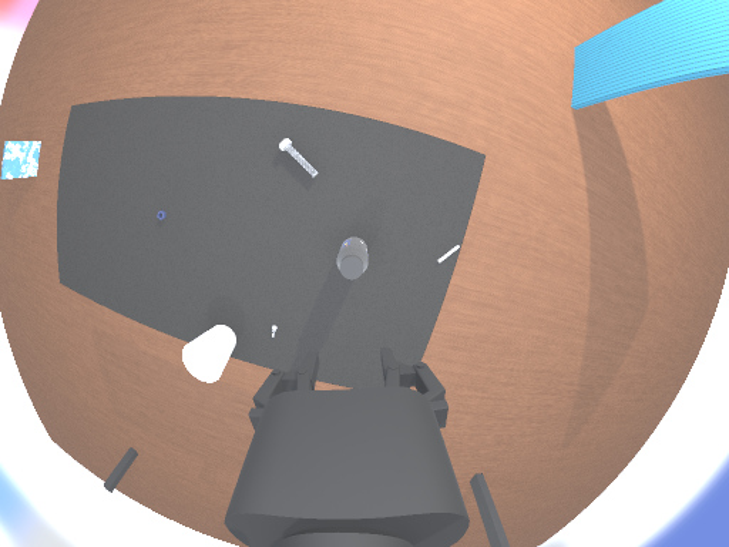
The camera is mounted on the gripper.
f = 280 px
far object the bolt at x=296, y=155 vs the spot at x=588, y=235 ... spot at x=588, y=235
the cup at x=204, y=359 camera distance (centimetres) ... 47.6
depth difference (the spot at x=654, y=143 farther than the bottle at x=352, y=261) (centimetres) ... 74.0
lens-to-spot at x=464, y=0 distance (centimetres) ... 93.8
